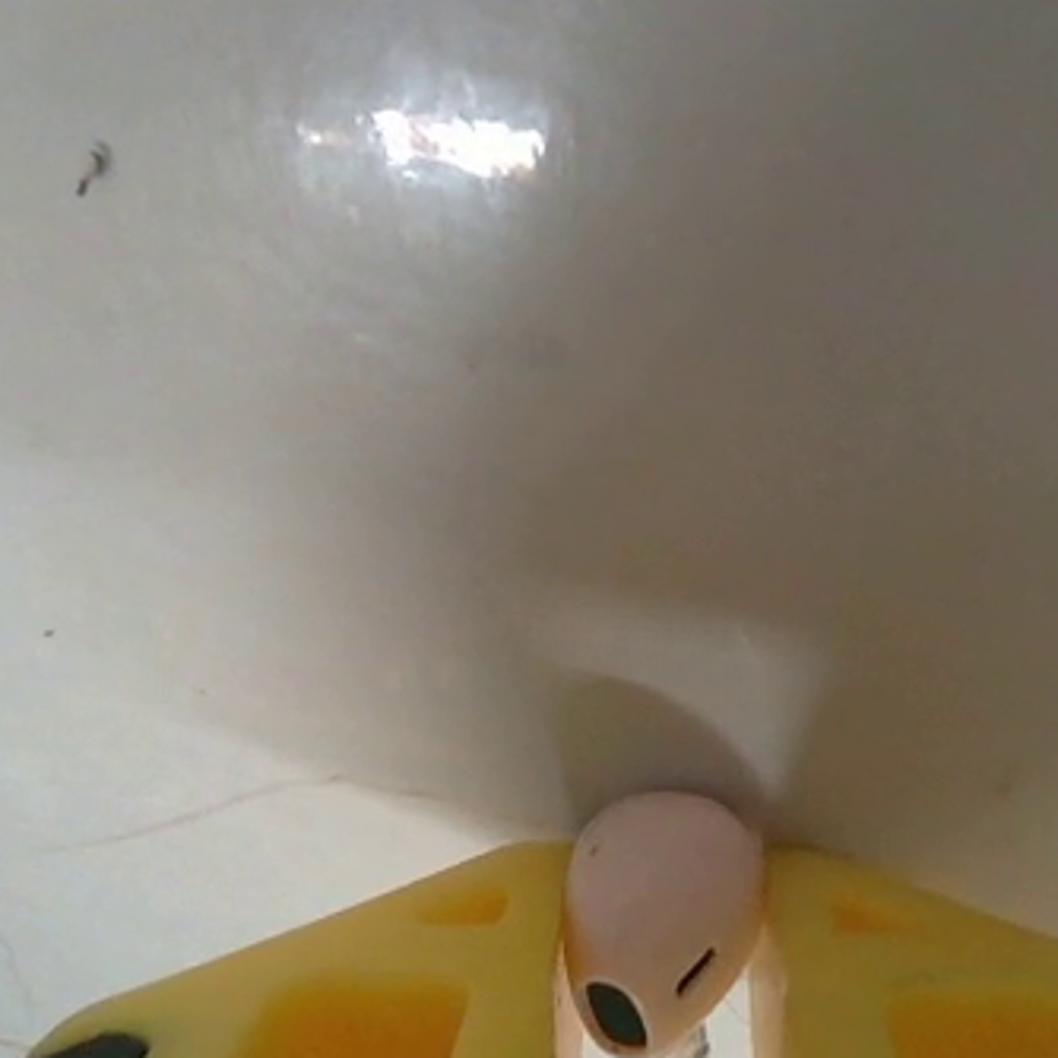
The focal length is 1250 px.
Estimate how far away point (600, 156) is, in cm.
5.7
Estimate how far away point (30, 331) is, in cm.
7.3
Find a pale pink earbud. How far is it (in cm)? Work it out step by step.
Pixel: (666, 869)
Opposite edges: (663, 793), (663, 1056)
Apparent size = 1056 − 793 = 263 px
True size ≈ 1.7 cm
Distance from the camera = focal length × true size ÷ apparent size = 1250 × 1.7 ÷ 263 = 8.1 cm
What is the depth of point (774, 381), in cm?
6.3
